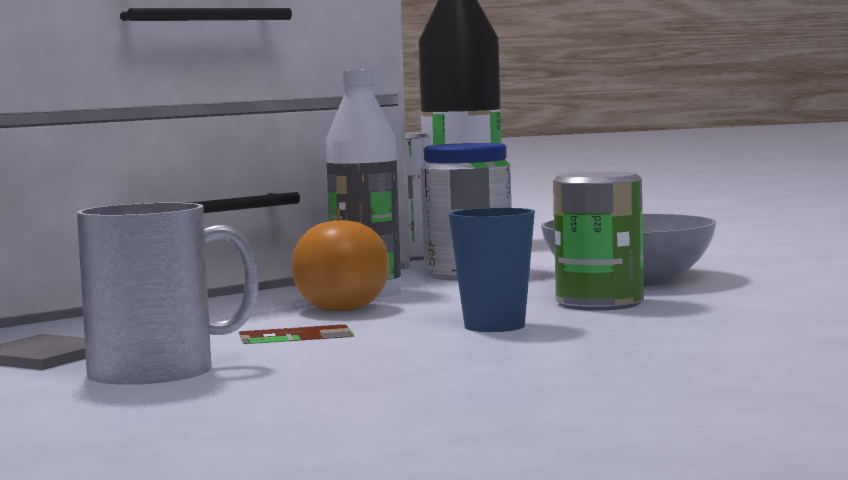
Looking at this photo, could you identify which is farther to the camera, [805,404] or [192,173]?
[192,173]

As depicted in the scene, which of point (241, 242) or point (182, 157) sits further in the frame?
point (182, 157)

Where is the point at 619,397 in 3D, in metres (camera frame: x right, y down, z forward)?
(0.120, 0.096, 0.900)

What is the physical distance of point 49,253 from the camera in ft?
4.053

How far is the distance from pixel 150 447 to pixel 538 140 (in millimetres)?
3061

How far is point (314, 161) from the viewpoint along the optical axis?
1402 mm

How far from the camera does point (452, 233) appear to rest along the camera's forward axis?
113.8 cm

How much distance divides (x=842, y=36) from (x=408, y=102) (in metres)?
1.305

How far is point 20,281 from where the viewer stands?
1.221 meters

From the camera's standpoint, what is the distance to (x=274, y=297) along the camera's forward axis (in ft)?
4.398

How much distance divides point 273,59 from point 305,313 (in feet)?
0.856

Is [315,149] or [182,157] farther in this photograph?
[315,149]

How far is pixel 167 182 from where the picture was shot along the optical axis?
1.302 m

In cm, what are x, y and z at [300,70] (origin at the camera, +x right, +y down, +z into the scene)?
(-11.6, -16.0, 138.4)

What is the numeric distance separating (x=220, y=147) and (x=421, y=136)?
0.281 metres

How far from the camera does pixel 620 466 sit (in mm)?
748

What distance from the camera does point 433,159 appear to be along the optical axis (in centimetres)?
140.3
